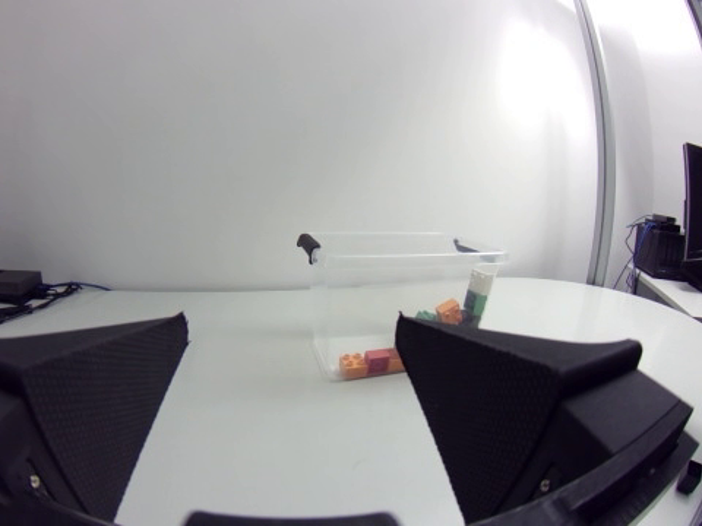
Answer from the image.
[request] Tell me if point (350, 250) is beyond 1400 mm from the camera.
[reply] no
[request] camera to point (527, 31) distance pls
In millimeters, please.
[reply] around 890 mm
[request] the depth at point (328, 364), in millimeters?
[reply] around 427 mm
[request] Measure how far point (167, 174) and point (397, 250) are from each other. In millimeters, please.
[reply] around 539 mm
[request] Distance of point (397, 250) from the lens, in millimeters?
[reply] around 575 mm
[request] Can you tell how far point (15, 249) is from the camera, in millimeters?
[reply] around 547 mm
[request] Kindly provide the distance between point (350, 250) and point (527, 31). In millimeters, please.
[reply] around 1130 mm
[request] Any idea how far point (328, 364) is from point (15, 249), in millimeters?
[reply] around 886 mm
